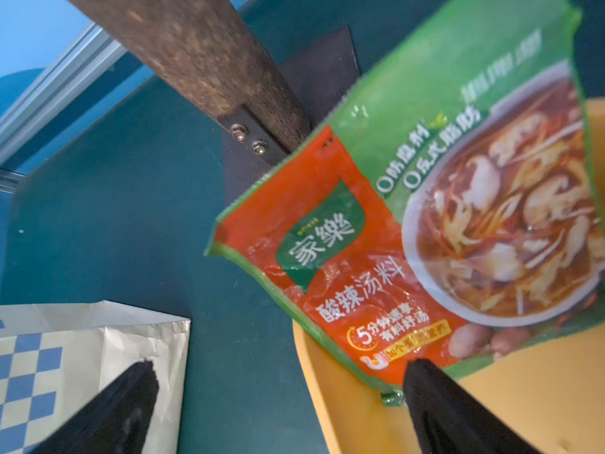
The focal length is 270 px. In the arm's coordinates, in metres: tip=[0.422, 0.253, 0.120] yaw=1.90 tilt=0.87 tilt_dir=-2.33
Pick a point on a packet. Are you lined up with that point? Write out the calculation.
Packet: pixel (420, 236)
Where the gripper would land if lowered vertically: (316, 361)
Offset right in the picture ≈ 0.050 m
Offset up in the picture ≈ 0.048 m
Picture right, in the arm's axes = (cos(yaw), sin(yaw)) = (cos(1.90), sin(1.90)) = (-0.323, 0.946)
Picture up, in the arm's axes = (-sin(yaw), cos(yaw)) = (-0.946, -0.323)
Move = offset right * picture right + offset up * picture up = 0.050 * (-0.323, 0.946) + 0.048 * (-0.946, -0.323) = (-0.062, 0.032) m
New position = tip + move = (0.422, 0.253) + (-0.062, 0.032) = (0.360, 0.285) m
Length of the move = sqrt((-0.062)^2 + 0.032^2) = 0.070 m
Lined up (within 0.02 m)? 0.070 >= 0.02, so no
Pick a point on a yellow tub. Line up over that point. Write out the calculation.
Yellow tub: pixel (572, 391)
Where the gripper would land if lowered vertically: (316, 361)
Offset right in the picture ≈ 0.105 m
Offset up in the picture ≈ -0.012 m
Picture right, in the arm's axes = (cos(yaw), sin(yaw)) = (cos(1.90), sin(1.90)) = (-0.323, 0.946)
Picture up, in the arm's axes = (-sin(yaw), cos(yaw)) = (-0.946, -0.323)
Move = offset right * picture right + offset up * picture up = 0.105 * (-0.323, 0.946) + (-0.012) * (-0.946, -0.323) = (-0.023, 0.103) m
New position = tip + move = (0.422, 0.253) + (-0.023, 0.103) = (0.399, 0.356) m
Length of the move = sqrt((-0.023)^2 + 0.103^2) = 0.106 m
Already lined up (within 0.02 m)? 0.106 >= 0.02, so no
